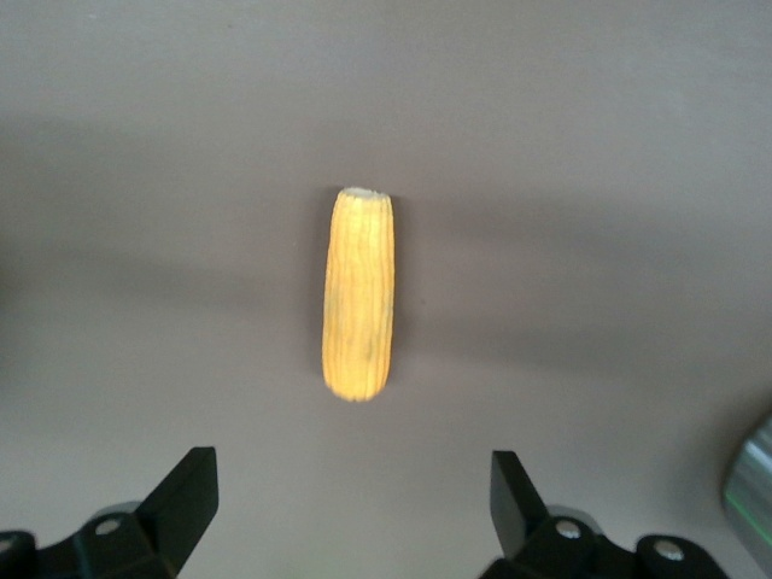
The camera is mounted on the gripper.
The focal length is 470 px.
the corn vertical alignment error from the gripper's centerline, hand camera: 4.0 centimetres up
